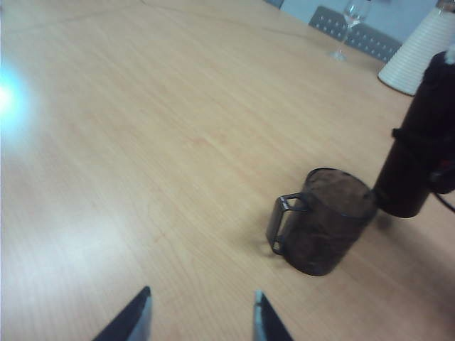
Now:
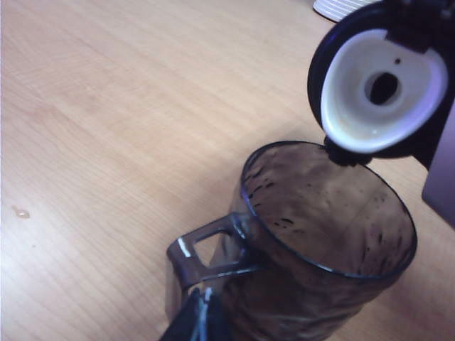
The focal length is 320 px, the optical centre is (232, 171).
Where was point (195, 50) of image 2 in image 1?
[281, 109]
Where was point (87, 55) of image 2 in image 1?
[218, 109]
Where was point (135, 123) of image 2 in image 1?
[245, 152]
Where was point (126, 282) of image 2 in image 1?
[244, 225]
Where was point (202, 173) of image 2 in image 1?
[282, 184]
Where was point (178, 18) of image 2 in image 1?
[271, 85]
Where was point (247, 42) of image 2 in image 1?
[318, 104]
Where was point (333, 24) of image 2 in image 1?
[392, 91]
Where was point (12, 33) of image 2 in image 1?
[177, 92]
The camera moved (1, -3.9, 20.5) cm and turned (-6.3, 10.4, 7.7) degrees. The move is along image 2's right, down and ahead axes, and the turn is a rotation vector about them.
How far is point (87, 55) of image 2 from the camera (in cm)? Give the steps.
In image 1: (218, 109)
Lens distortion: small
With the camera's turn undone = (218, 109) rotated by (6.3, -10.4, -7.7) degrees = (146, 76)
Disparity in x = 146 - 87 = 59 px
Pixels from centre = 146 - 232 = -86 px
Depth = (focal length * move right - pixels from centre * move ahead) / disparity = (320 * 1 - (-86) * 20.5) / 59 = (320 - (-1763)) / 59 = 2083 / 59 = 35.3 cm
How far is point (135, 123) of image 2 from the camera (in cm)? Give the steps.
In image 1: (245, 152)
Lens distortion: small
With the camera's turn undone = (245, 152) rotated by (6.3, -10.4, -7.7) degrees = (181, 118)
Disparity in x = 181 - 135 = 46 px
Pixels from centre = 181 - 232 = -51 px
Depth = (focal length * move right - pixels from centre * move ahead) / disparity = (320 * 1 - (-51) * 20.5) / 46 = (320 - (-1045.5)) / 46 = 1365.5 / 46 = 29.7 cm
